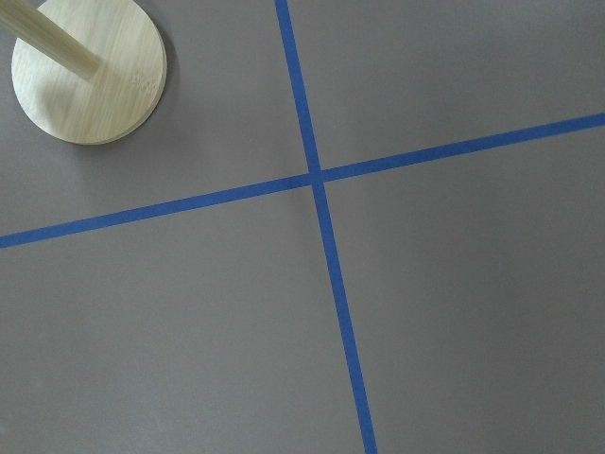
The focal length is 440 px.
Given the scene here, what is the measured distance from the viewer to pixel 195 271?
363 mm

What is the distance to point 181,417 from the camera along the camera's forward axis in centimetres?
36.4

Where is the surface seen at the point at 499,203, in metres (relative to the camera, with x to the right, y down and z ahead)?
(0.157, -0.021, 0.352)

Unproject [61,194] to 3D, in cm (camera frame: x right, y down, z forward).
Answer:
(-20.2, -2.9, 36.7)

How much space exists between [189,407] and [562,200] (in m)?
0.35

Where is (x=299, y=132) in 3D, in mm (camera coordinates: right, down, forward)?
(-3, -79, 359)

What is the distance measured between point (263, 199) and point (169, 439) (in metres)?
0.21

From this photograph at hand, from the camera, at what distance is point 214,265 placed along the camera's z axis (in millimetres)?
362

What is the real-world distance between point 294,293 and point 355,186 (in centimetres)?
10.1

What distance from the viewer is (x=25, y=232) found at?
0.37m

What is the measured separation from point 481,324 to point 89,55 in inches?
14.76

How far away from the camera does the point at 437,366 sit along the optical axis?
0.35 meters

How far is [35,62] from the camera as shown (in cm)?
35.6

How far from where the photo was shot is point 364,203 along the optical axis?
0.36m

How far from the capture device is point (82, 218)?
367mm

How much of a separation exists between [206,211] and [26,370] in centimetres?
20.4

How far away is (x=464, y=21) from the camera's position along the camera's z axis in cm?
35.3

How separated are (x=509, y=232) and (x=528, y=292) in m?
0.05
